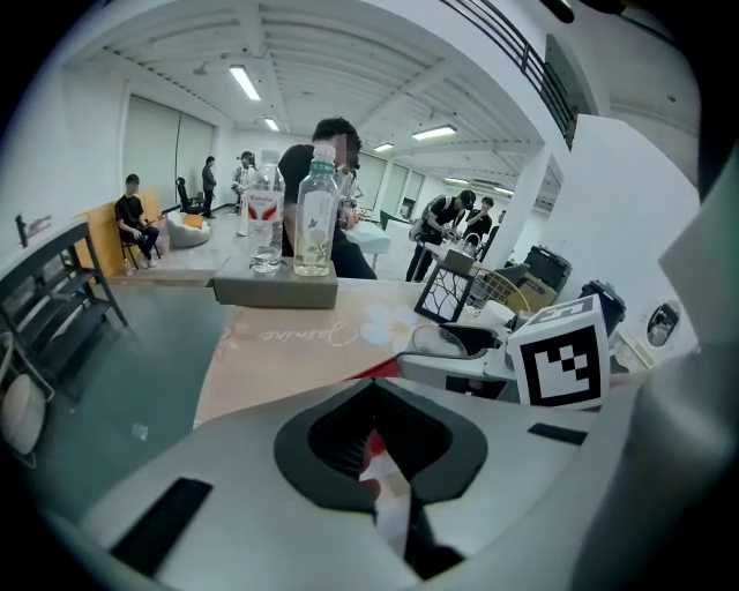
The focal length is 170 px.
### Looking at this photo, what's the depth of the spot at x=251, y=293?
Approximately 0.294 m.

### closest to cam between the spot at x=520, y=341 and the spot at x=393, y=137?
The spot at x=520, y=341.

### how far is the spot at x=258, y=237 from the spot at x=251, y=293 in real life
Approximately 0.107 m.

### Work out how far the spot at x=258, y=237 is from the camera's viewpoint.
Approximately 0.271 m.

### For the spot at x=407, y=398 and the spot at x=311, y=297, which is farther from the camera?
The spot at x=311, y=297.

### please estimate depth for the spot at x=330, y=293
Approximately 0.346 m.

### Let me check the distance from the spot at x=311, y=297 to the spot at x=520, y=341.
Approximately 0.329 m.

